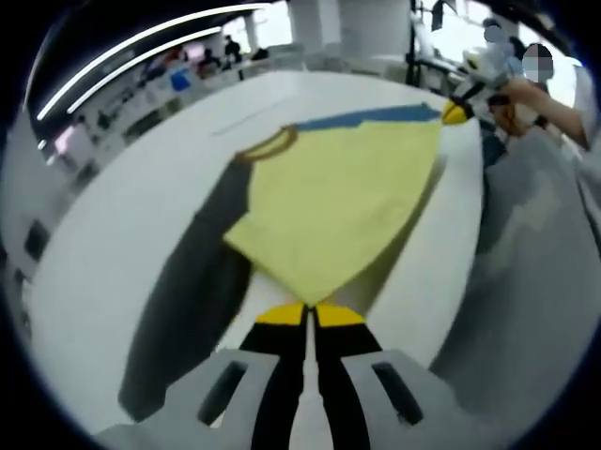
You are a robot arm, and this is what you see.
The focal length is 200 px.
Estimate depth: the spot at (x=277, y=171). [inches] A rough figure will do. Reply in plain English. 12 inches from the camera.
Which of the spot at (x=402, y=70) and the spot at (x=403, y=317) is at the greater distance from the camera? Reply in plain English. The spot at (x=402, y=70), it's more distant.
The spot at (x=396, y=254) is it farther from camera than the spot at (x=255, y=62)? nope
Checking: how far is the spot at (x=403, y=313) from my camera right now? [inches] A rough figure will do. Reply in plain English. About 6 inches.
